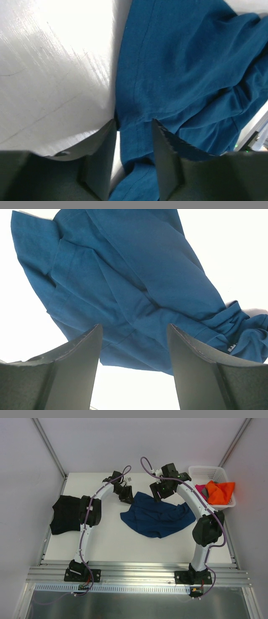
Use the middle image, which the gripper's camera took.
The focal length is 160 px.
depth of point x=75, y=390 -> Roughly 3.4 inches.
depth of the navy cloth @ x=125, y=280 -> Roughly 11.3 inches.
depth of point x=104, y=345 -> Roughly 12.3 inches.
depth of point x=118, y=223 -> Roughly 9.8 inches.
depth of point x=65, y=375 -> Roughly 2.9 inches.
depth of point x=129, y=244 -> Roughly 10.4 inches.
